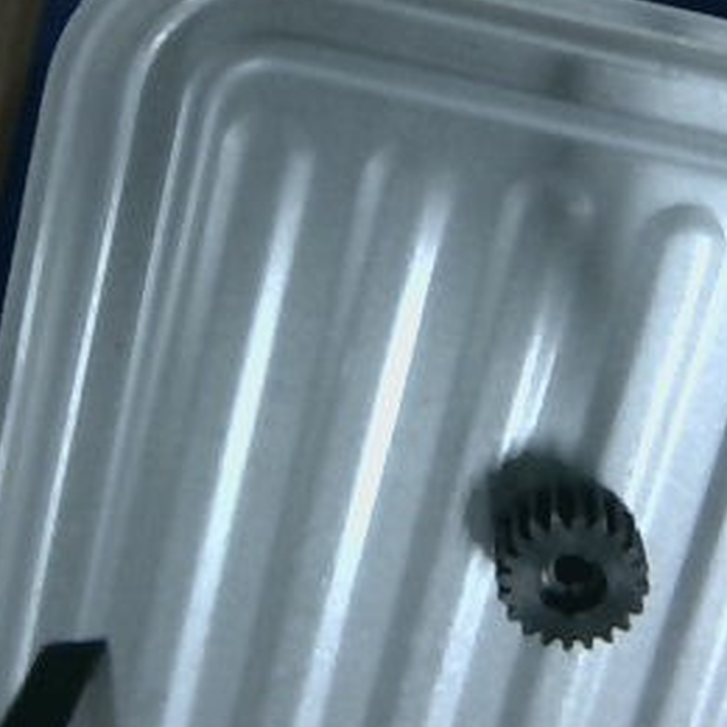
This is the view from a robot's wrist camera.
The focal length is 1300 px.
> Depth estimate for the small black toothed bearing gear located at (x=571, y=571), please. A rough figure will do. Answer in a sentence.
The camera is separated from the small black toothed bearing gear located at (x=571, y=571) by 19 centimetres.
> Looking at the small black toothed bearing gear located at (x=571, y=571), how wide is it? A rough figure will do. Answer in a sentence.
The width across the small black toothed bearing gear located at (x=571, y=571) works out to 2 centimetres.
